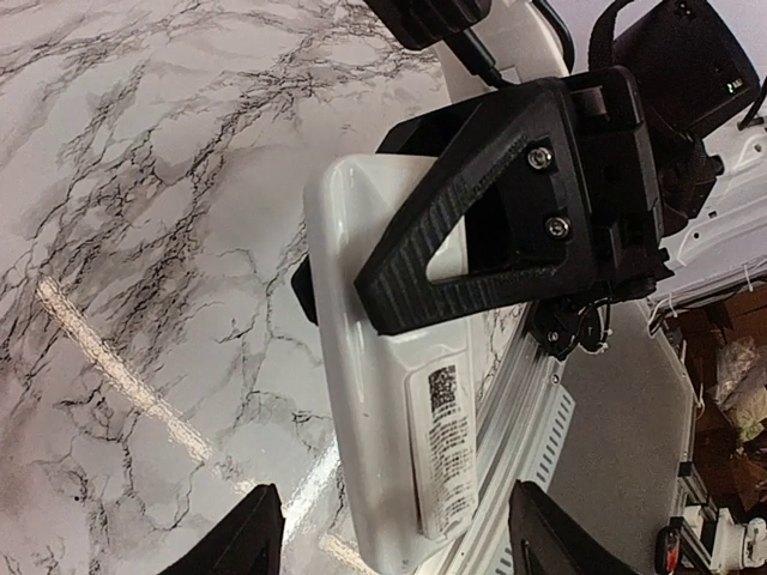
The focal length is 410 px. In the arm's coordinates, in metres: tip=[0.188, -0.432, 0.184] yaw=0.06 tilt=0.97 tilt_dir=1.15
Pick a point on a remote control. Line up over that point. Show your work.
Remote control: pixel (360, 397)
Spot straight below the gripper: (372, 502)
Error right in the image ≈ -0.010 m
Error up in the image ≈ 0.028 m
Image right, in the arm's axes = (cos(yaw), sin(yaw)) = (cos(0.06), sin(0.06)) = (0.998, 0.060)
Image up, in the arm's axes = (-sin(yaw), cos(yaw)) = (-0.060, 0.998)
Move = error right × image right + error up × image up = -0.010 × (0.998, 0.060) + 0.028 × (-0.060, 0.998) = (-0.012, 0.027) m
Goal = tip + move = (0.188, -0.432) + (-0.012, 0.027) = (0.176, -0.405) m
Length of the move = √((-0.012)² + 0.027²) = 0.030 m
Lined up to begin with (within 0.02 m)? 0.030 ≥ 0.02, so no
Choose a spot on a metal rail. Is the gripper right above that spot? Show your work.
Metal rail: pixel (523, 401)
Spot straight below the gripper: (372, 502)
Error right in the image ≈ 0.265 m
Error up in the image ≈ 0.061 m
Image right, in the arm's axes = (cos(yaw), sin(yaw)) = (cos(0.06), sin(0.06)) = (0.998, 0.060)
Image up, in the arm's axes = (-sin(yaw), cos(yaw)) = (-0.060, 0.998)
Move = error right × image right + error up × image up = 0.265 × (0.998, 0.060) + 0.061 × (-0.060, 0.998) = (0.261, 0.077) m
Goal = tip + move = (0.188, -0.432) + (0.261, 0.077) = (0.449, -0.355) m
Length of the move = √(0.261² + 0.077²) = 0.272 m
Lined up (within 0.02 m)? 0.272 ≥ 0.02, so no
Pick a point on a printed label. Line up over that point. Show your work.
Printed label: pixel (445, 442)
Spot straight below the gripper: (372, 502)
Error right in the image ≈ 0.018 m
Error up in the image ≈ 0.017 m
Image right, in the arm's axes = (cos(yaw), sin(yaw)) = (cos(0.06), sin(0.06)) = (0.998, 0.060)
Image up, in the arm's axes = (-sin(yaw), cos(yaw)) = (-0.060, 0.998)
Move = error right × image right + error up × image up = 0.018 × (0.998, 0.060) + 0.017 × (-0.060, 0.998) = (0.017, 0.018) m
Goal = tip + move = (0.188, -0.432) + (0.017, 0.018) = (0.205, -0.414) m
Length of the move = √(0.017² + 0.018²) = 0.025 m
Lined up to begin with (within 0.02 m)? 0.025 ≥ 0.02, so no
